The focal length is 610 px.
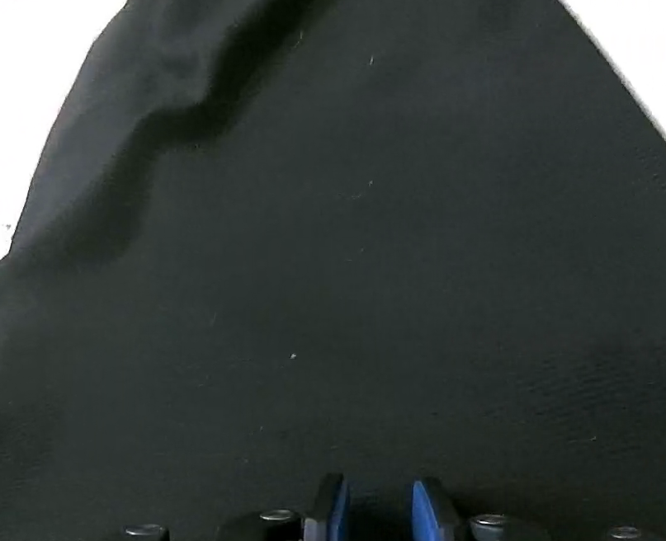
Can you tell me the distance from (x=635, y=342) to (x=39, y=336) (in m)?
0.235

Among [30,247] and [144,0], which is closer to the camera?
[30,247]

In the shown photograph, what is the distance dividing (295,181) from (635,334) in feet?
0.500

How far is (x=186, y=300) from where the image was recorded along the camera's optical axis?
9.59 inches

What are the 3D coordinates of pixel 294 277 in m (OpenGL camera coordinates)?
(-0.015, -0.003, -0.231)

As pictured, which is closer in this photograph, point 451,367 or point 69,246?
point 451,367

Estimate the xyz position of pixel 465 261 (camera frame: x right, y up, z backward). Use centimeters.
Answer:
(4.5, 0.4, -20.7)

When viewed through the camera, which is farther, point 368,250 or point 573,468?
point 368,250

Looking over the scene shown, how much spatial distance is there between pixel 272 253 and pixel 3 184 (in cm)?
25.8

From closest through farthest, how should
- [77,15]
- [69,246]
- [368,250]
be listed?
[368,250] < [69,246] < [77,15]

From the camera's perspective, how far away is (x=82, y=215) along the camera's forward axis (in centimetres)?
28.4

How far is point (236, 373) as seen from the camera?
216 mm

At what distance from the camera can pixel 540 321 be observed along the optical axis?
182 mm

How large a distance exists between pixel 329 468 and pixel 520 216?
0.107 meters

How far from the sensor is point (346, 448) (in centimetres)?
18.3

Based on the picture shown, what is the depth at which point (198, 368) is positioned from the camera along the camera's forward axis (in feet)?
0.732

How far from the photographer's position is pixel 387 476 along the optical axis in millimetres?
172

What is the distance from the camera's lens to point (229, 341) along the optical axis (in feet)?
0.739

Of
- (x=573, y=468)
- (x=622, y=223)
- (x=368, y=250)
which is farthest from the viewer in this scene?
(x=368, y=250)

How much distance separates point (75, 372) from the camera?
0.775 ft

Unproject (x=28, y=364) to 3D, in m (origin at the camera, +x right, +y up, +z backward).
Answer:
(-0.133, -0.037, -0.241)

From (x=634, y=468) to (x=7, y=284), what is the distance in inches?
10.74
